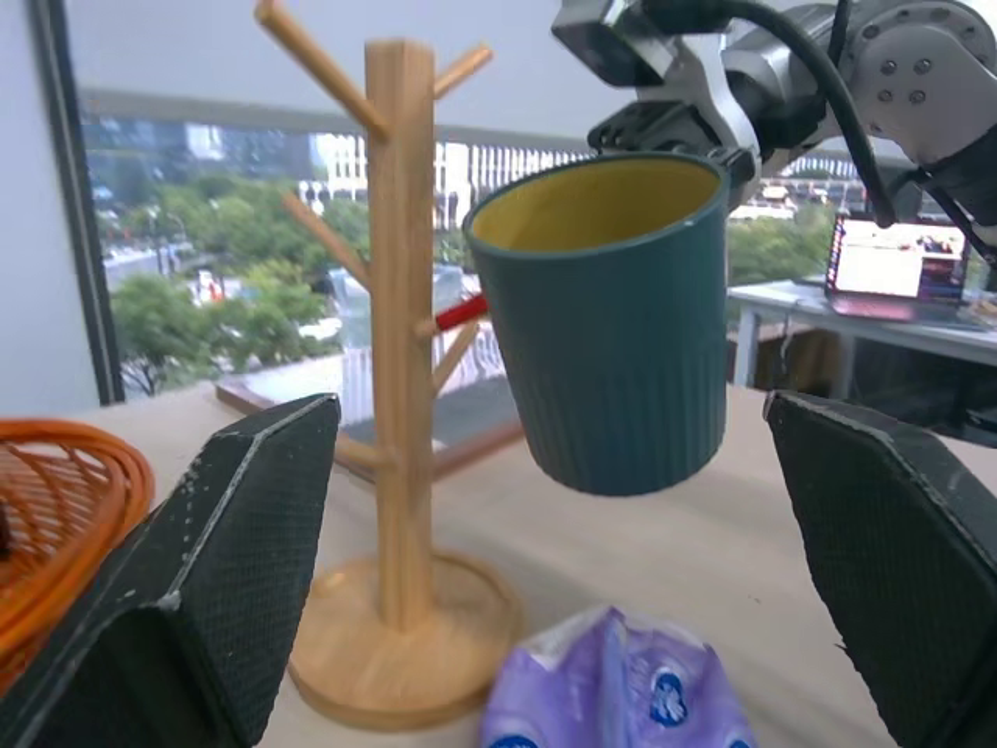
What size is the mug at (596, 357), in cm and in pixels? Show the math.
True size ≈ 12.3 cm
Edges: (596, 159), (596, 493)
Apparent size = 493 − 159 = 334 px
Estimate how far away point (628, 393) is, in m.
0.198
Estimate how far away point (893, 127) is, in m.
0.273
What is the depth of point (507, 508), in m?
0.455
